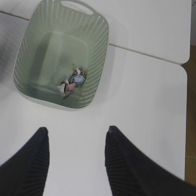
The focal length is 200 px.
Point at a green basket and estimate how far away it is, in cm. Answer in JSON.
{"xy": [34, 49], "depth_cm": 44.7}
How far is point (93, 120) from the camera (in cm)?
44.1
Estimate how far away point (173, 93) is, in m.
0.500
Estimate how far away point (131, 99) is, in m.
0.472
